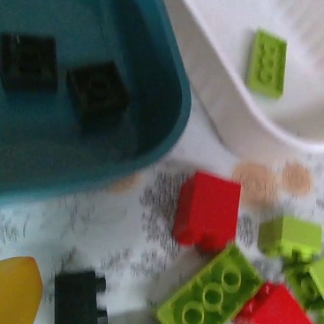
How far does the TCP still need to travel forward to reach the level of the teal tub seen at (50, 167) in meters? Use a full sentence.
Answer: The along-axis distance from the fingertips to the teal tub seen at (50, 167) works out to 0.116 metres.
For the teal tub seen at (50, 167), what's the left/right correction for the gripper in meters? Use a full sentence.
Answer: The lateral offset of the teal tub seen at (50, 167) from the gripper fingertips is 0.098 metres to the left.
